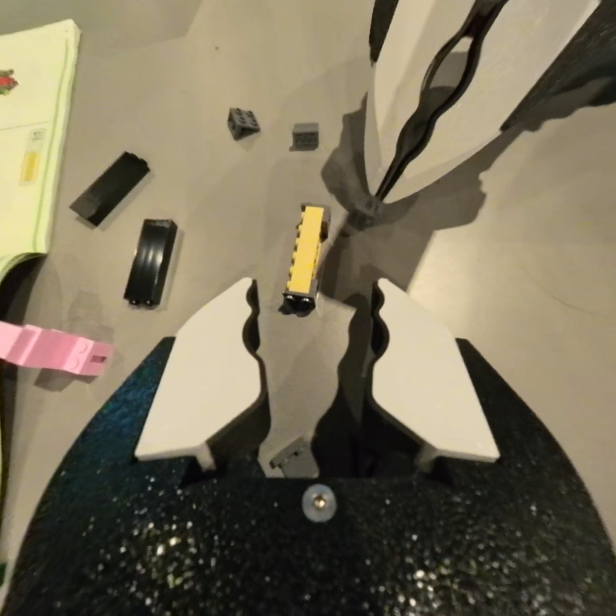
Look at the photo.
Prompt: Distance, the spot at (221, 77) to the spot at (26, 486)? (Unit: m) No need to be exact. Return JSON.
Response: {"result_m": 0.27}

Prompt: Which has more distance from the camera: the spot at (221, 77) or the spot at (38, 264)? Return JSON.
Response: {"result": "spot at (221, 77)"}

Prompt: How far is the spot at (108, 358) from me, looking through this camera? (Unit: m) No need to be exact. Return JSON.
Response: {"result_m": 0.15}

Prompt: How far is the spot at (114, 304) from the spot at (38, 264)? (Unit: m) No need to be exact. Return JSON.
Response: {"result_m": 0.06}

Prompt: What's the distance from my viewpoint to the spot at (114, 304)? (Unit: m) No need to be exact. Return JSON.
Response: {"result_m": 0.16}

